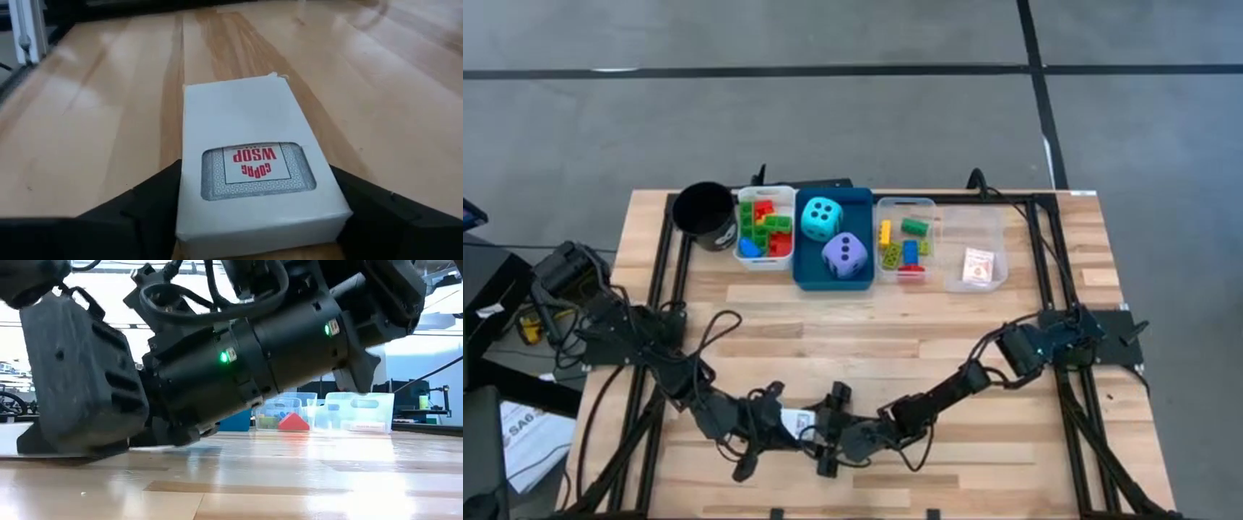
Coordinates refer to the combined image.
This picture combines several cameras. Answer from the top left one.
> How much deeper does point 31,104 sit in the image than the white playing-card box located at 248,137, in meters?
by 0.080 m
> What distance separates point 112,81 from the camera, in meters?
Somewhere near 0.198 m.
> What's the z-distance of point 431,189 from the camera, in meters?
Close to 0.105 m.
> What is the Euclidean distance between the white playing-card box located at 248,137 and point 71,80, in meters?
It comes to 0.186 m.
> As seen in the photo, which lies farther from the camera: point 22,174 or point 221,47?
The more distant is point 221,47.
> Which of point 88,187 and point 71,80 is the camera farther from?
That would be point 71,80.
